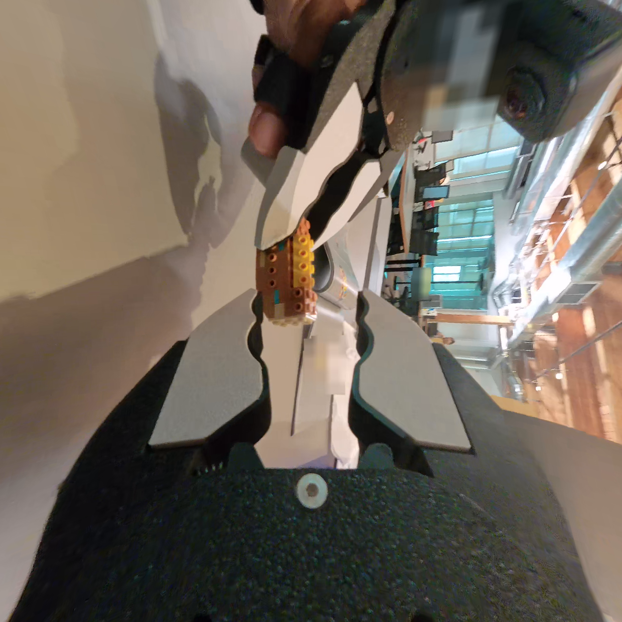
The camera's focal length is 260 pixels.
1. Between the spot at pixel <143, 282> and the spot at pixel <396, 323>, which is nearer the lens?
The spot at pixel <396, 323>
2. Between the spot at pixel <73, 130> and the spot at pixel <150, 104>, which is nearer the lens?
The spot at pixel <73, 130>
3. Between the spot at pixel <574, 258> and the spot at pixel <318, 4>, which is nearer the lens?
The spot at pixel <318, 4>
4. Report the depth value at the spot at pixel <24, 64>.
11.0 cm
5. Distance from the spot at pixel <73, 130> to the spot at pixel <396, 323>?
17.5 cm
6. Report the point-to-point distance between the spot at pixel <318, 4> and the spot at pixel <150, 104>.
10.8 cm
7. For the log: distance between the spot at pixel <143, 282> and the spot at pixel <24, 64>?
10.1 cm
